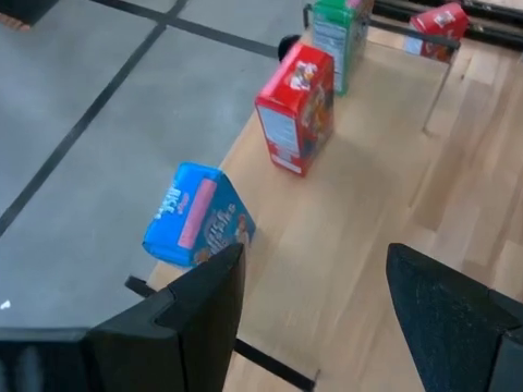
(1) Which direction, left or right, aligns the end effector with the blue box at (x=197, y=213)? Answer in a sentence.
Solution: I'd say left.
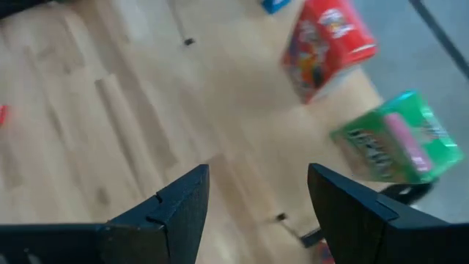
(2) Which direction, left or right, aligns the end effector with the pink-red box at (x=327, y=48)? Answer in a sentence.
Solution: I'd say right.
